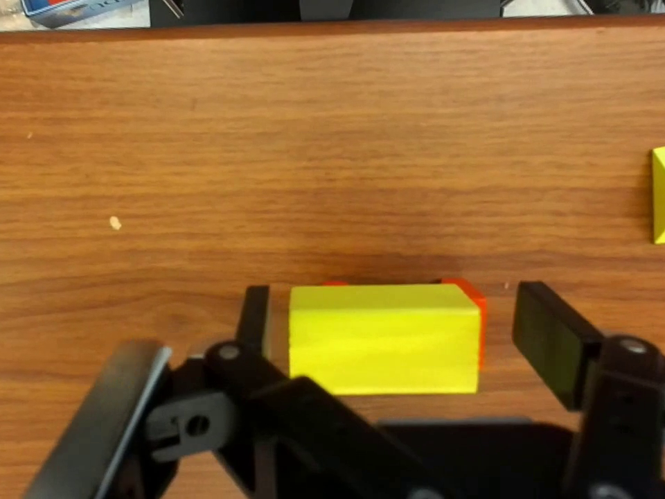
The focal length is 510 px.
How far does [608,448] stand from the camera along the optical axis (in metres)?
0.081

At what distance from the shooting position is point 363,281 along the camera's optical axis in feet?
0.719

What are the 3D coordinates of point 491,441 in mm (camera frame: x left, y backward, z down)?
(-28, -92, 34)

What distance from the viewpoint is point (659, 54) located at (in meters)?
0.204

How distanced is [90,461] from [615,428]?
0.087 metres

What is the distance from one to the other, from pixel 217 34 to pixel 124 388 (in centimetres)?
15.2

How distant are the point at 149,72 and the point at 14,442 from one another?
178 millimetres

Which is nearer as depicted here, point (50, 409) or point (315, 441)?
point (315, 441)

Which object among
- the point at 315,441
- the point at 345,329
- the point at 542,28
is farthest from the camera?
the point at 542,28

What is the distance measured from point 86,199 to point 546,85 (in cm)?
19.3

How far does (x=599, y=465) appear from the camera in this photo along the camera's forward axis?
7.7 centimetres

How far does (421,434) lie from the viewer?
0.093 m

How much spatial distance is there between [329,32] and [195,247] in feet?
0.339

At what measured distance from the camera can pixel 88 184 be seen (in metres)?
0.209

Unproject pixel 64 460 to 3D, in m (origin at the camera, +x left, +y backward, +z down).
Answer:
(0.045, -0.083, 0.035)

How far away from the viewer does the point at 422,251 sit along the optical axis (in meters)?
0.217

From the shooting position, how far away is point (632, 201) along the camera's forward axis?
21.5 cm

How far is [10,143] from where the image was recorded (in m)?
0.206

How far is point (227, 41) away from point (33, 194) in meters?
0.103

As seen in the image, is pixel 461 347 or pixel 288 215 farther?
pixel 288 215

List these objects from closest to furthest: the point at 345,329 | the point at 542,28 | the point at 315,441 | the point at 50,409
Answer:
the point at 315,441, the point at 345,329, the point at 542,28, the point at 50,409

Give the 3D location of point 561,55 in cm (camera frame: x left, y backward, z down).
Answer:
(-8.9, -20.3, -7.6)

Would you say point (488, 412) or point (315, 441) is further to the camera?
point (488, 412)
